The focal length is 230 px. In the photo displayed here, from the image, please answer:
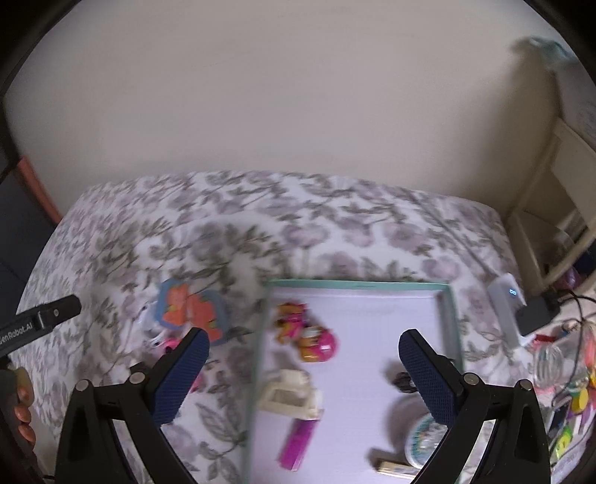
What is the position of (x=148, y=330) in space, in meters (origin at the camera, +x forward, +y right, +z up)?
(0.263, -0.219, -0.097)

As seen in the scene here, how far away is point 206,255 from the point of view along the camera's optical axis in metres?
0.328

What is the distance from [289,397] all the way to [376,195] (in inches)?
13.53

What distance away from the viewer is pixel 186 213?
1.279 ft

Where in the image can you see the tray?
(453, 317)

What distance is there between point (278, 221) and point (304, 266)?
93 mm

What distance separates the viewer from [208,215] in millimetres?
379

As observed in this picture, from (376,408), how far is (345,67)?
47.8 cm

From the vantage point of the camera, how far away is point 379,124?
0.337 metres

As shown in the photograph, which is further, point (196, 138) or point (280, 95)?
point (196, 138)

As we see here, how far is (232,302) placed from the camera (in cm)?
28.5

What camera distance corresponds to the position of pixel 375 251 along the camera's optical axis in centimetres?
31.8

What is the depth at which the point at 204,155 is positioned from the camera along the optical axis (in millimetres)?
442

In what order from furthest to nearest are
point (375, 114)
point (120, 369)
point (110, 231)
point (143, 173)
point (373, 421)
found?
point (143, 173) > point (110, 231) > point (375, 114) > point (120, 369) > point (373, 421)

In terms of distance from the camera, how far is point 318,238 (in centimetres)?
33.4

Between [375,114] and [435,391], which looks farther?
[375,114]

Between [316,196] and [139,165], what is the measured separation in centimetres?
50.8

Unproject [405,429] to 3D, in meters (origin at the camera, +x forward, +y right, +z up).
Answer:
(0.183, 0.113, -0.184)
